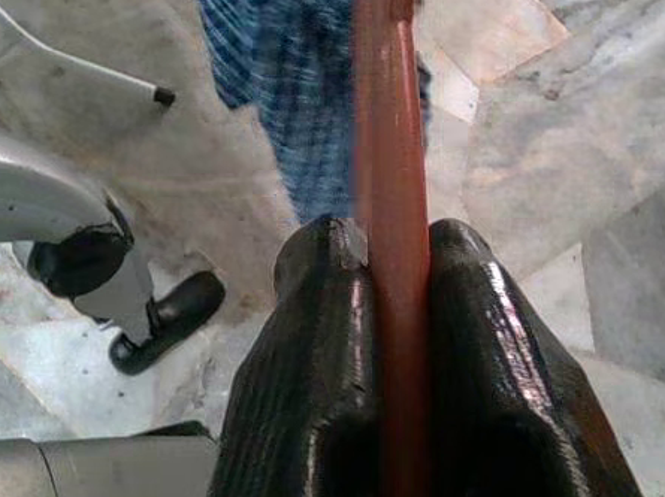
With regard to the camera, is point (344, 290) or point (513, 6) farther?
point (513, 6)

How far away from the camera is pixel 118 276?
550 mm

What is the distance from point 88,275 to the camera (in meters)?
0.52

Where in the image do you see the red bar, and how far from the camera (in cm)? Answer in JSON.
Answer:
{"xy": [386, 78], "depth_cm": 9.2}

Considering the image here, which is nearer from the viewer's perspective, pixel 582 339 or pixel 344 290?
pixel 344 290

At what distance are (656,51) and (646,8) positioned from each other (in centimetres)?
8.4

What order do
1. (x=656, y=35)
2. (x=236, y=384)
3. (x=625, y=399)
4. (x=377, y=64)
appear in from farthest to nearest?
1. (x=656, y=35)
2. (x=625, y=399)
3. (x=377, y=64)
4. (x=236, y=384)

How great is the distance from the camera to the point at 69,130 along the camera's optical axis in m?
0.96

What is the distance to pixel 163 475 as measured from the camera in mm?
391

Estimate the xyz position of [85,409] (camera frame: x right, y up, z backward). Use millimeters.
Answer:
(-329, -216, -829)

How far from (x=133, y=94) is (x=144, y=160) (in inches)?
4.37

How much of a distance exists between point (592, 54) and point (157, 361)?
2.603ft

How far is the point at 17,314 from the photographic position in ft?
2.88

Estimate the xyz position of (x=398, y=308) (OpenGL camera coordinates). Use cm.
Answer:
(0.8, -0.7, -7.3)

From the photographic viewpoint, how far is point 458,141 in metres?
0.90

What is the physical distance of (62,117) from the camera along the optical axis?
96.4 cm

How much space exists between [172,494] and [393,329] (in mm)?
364

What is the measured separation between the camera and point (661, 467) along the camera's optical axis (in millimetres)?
744
